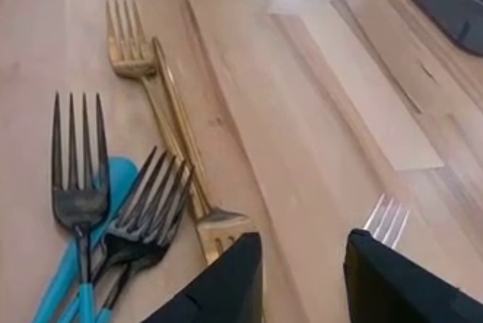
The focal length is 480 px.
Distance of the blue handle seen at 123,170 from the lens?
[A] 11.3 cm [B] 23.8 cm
B
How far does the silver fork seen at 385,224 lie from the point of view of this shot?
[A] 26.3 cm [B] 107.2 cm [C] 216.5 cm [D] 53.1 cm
A
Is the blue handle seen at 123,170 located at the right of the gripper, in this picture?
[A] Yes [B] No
B
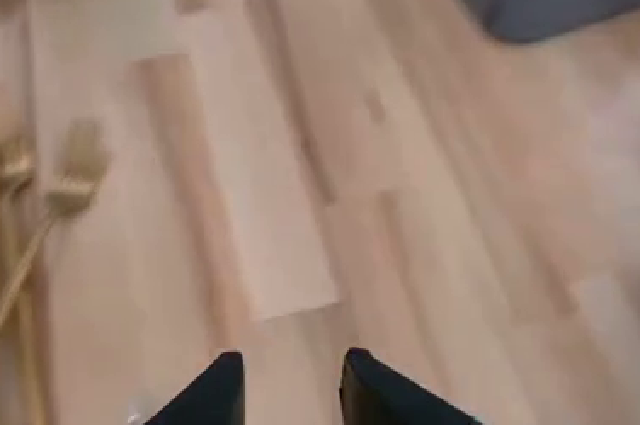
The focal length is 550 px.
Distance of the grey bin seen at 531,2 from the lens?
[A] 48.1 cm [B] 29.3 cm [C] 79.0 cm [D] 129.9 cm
B
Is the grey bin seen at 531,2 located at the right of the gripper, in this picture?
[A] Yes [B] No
A
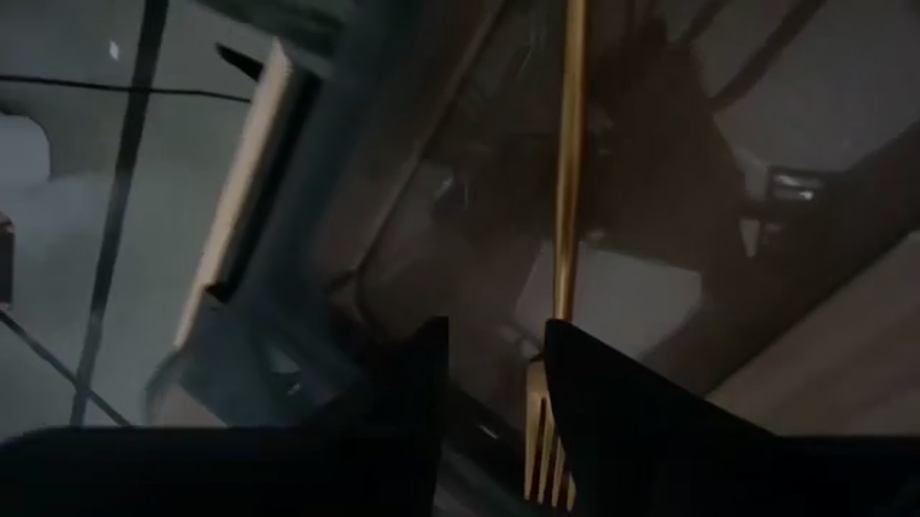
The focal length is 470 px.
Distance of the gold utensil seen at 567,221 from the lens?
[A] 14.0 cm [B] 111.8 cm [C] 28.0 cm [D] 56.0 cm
A
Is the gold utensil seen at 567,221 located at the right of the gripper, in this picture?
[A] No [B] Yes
B
